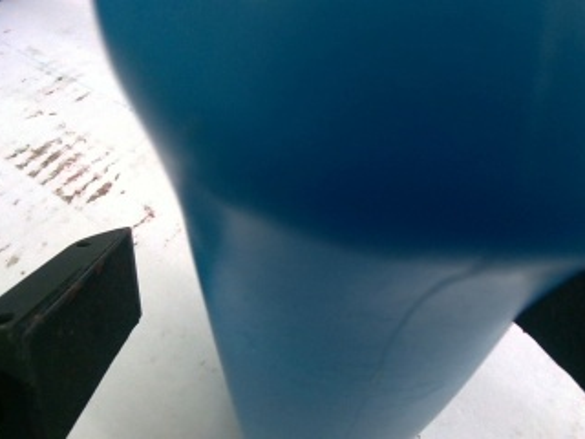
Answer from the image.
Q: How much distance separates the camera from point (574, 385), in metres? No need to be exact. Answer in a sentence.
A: From the lens, point (574, 385) is about 0.17 metres away.
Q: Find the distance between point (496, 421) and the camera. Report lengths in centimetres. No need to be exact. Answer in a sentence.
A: Seen from the camera, point (496, 421) lies at a depth of 16 centimetres.
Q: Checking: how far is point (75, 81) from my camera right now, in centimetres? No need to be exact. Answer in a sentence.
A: From the viewpoint of this photo, point (75, 81) is 28 centimetres away.
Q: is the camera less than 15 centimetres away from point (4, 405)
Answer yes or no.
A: yes
